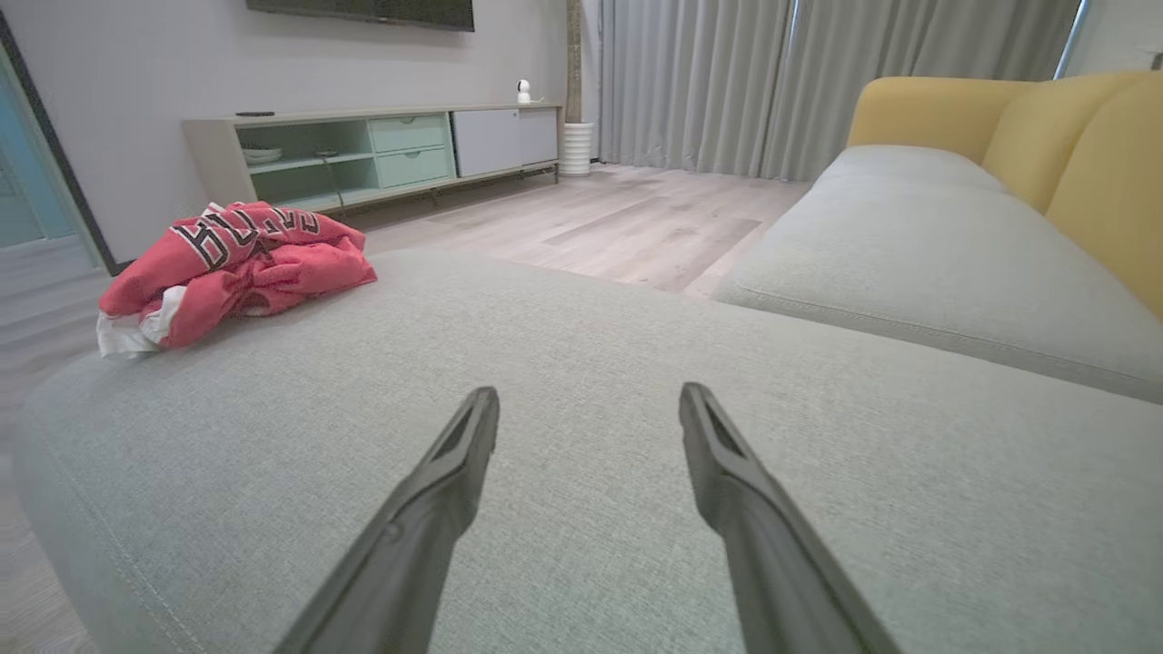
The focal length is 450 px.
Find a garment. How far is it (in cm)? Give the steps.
Pixel: (237, 267)
Endpoints: (98, 309), (343, 224)
Apparent size = √((343 - 98)² + (309 - 224)²) = 259 px
Real size ≈ 24.2 cm
Distance = focal length × real size / apparent size = 450 × 24.2 / 259 = 42.0 cm
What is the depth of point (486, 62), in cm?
271.8
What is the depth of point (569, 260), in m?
1.735
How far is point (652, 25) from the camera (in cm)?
333.4
